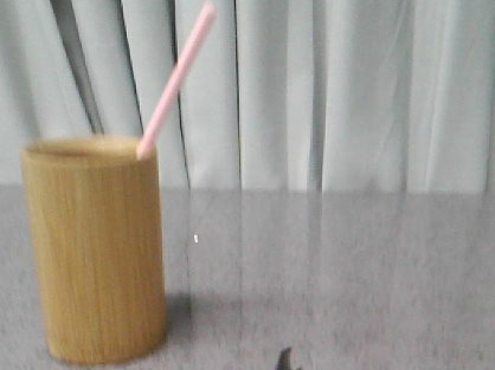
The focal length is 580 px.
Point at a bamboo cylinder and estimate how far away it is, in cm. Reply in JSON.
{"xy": [92, 195], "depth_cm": 33.9}
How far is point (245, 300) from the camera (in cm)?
46.9
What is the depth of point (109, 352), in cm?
37.6
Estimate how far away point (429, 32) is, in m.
0.70
